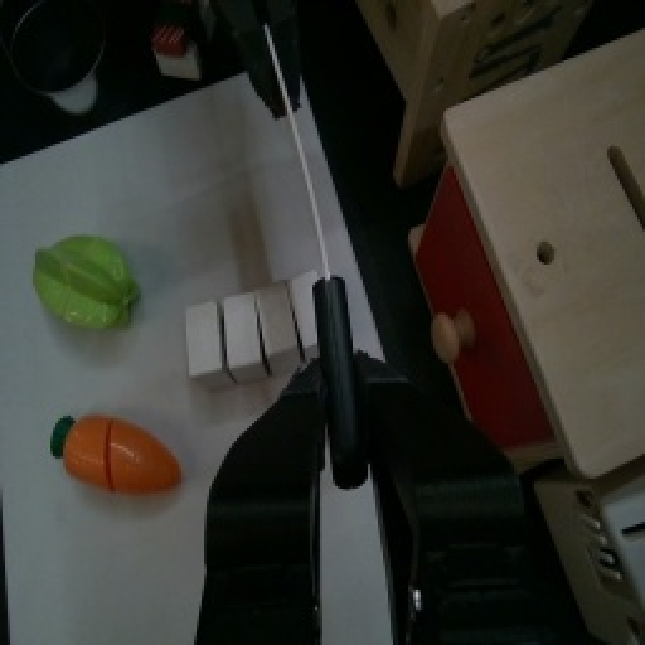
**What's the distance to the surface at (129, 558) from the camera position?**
Approx. 0.284 meters

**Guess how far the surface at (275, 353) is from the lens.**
Approx. 0.272 meters

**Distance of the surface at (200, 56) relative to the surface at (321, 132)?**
Approx. 0.141 meters

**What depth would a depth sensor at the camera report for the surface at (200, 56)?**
Approx. 0.398 meters

